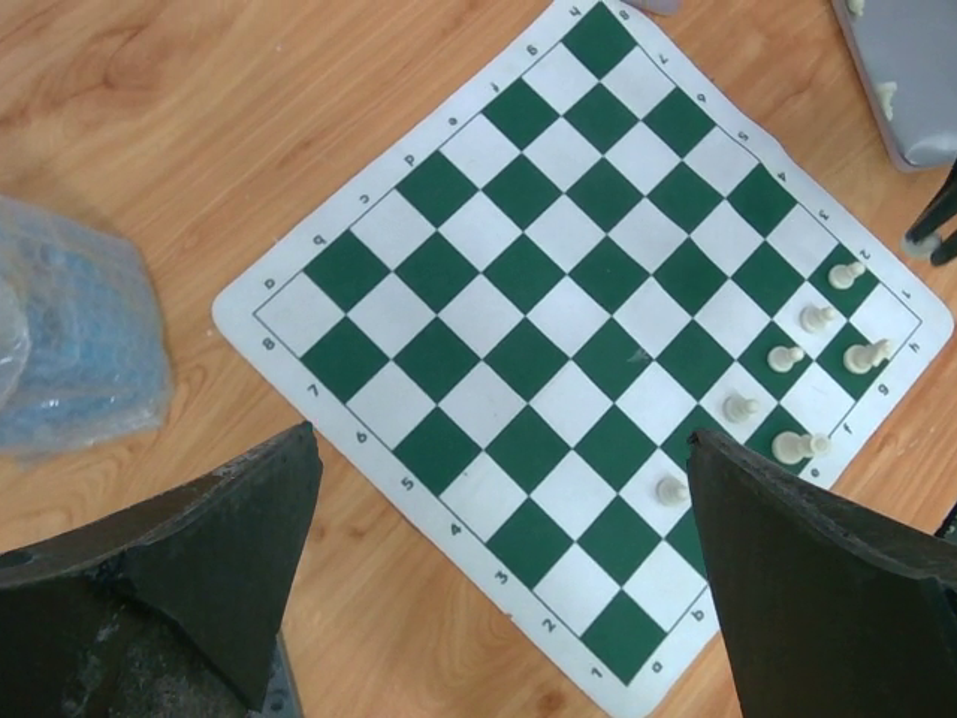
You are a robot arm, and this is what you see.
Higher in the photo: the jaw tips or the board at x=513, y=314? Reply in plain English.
The board at x=513, y=314 is higher in the photo.
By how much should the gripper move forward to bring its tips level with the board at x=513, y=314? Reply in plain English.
The forward distance from the fingertips along the approach axis to the board at x=513, y=314 is 18.5 cm.
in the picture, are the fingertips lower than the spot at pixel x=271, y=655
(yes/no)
No.
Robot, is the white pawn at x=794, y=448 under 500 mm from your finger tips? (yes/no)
Yes.
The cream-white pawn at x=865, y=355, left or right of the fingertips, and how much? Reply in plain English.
Centering the tool tip on the cream-white pawn at x=865, y=355 calls for a sideways translation of 22.0 cm to the right.
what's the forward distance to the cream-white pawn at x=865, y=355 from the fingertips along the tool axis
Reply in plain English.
The along-axis distance from the fingertips to the cream-white pawn at x=865, y=355 works out to 17.4 cm.
